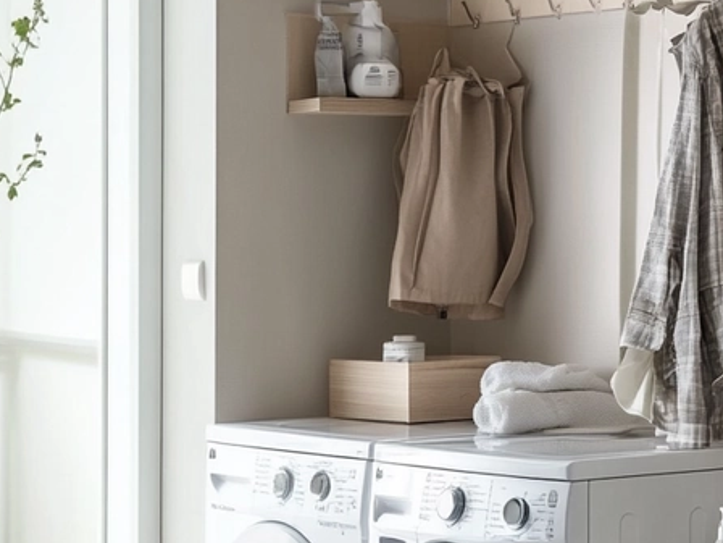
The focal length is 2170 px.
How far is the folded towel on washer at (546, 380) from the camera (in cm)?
376.2
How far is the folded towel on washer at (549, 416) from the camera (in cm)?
373.2
